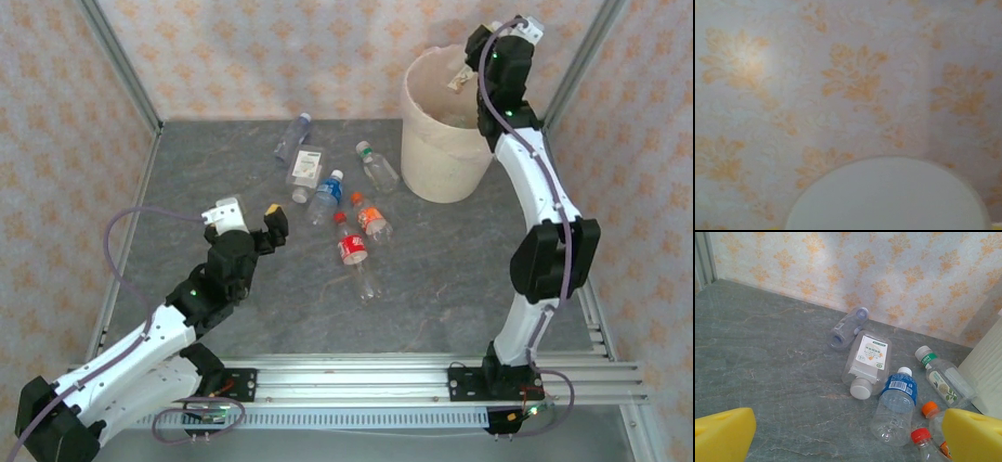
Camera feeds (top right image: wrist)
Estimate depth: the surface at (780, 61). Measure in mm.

277 mm, roughly.

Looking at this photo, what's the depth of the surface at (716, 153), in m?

I'd estimate 0.312 m.

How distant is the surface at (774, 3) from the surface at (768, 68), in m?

Approximately 0.050 m.

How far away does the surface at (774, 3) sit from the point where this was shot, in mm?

Estimated at 259 mm.

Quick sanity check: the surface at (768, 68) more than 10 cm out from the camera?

Yes

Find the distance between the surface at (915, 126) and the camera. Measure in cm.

That's 29.7 cm.

